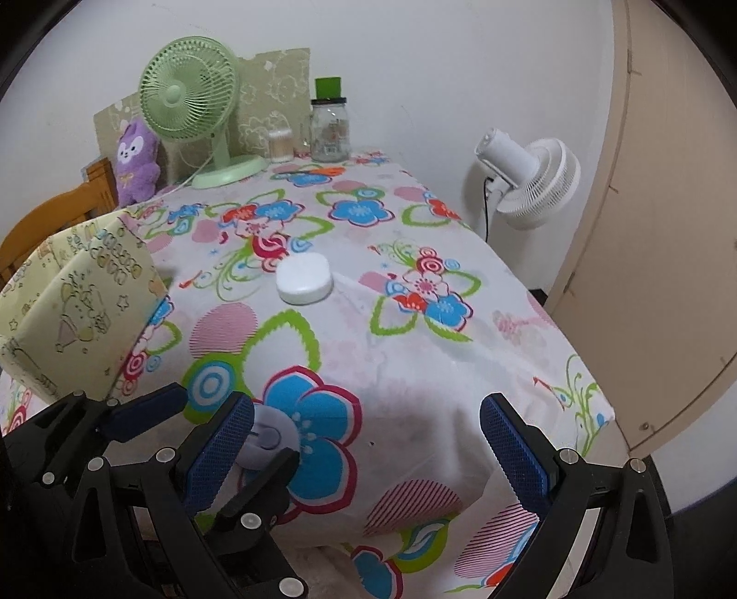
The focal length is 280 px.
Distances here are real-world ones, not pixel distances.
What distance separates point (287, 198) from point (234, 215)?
0.265 feet

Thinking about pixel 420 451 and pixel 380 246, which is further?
pixel 380 246

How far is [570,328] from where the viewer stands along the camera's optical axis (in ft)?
3.492

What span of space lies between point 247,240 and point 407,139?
0.566 meters

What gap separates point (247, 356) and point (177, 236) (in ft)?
0.846

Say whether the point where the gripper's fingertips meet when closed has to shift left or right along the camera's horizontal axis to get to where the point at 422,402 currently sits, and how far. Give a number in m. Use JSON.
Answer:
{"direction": "right", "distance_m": 0.032}

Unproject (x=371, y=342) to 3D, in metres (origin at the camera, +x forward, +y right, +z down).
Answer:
(0.193, 0.004, 0.018)

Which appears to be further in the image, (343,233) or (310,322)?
(343,233)

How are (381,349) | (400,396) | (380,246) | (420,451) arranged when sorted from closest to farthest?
(420,451), (400,396), (381,349), (380,246)

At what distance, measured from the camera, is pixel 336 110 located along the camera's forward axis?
0.443 m

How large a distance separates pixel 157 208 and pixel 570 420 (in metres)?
0.648

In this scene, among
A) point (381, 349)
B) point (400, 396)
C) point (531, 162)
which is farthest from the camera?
point (531, 162)

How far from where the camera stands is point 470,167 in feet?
2.362

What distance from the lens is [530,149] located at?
22.15 inches

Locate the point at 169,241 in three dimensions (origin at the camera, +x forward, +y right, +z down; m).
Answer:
(0.304, -0.263, -0.099)

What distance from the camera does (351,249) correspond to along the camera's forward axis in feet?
0.902

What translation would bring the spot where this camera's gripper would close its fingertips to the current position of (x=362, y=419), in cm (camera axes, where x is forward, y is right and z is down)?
(2.3, -0.3, 2.2)

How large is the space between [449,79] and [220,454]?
0.834 metres

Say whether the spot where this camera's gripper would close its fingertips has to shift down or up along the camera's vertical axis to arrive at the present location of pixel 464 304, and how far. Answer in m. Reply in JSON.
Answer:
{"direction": "up", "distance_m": 0.045}

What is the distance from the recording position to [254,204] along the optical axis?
0.366 meters

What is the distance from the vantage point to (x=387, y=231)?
0.302 meters

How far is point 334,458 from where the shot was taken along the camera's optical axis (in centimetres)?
13.5

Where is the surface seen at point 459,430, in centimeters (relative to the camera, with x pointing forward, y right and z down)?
(14.5, 5.3, 6.5)

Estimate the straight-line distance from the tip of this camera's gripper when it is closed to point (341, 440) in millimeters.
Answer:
37

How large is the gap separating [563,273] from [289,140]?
3.919ft

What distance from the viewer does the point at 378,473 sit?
0.426 feet

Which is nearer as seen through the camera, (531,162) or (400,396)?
(400,396)
